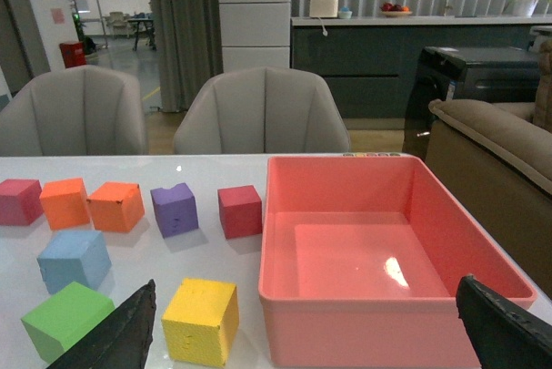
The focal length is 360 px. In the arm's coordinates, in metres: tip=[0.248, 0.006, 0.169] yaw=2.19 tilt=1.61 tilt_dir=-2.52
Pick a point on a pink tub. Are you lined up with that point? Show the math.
Pink tub: at (370, 335)
Spot straight below the gripper: below the image
Error right in the image ≈ 0.088 m
Error up in the image ≈ 0.166 m
Image right, in the arm's axes = (cos(yaw), sin(yaw)) = (cos(2.19), sin(2.19)) = (-0.580, 0.814)
Image up, in the arm's axes = (-sin(yaw), cos(yaw)) = (-0.814, -0.580)
Move = error right · image right + error up · image up = 0.088 · (-0.580, 0.814) + 0.166 · (-0.814, -0.580) = (-0.186, -0.025) m
Goal = tip + move = (0.248, 0.006) + (-0.186, -0.025) = (0.062, -0.019) m
Length of the move = √((-0.186)² + (-0.025)²) = 0.188 m
Lined up (within 0.02 m)? 0.188 ≥ 0.02, so no
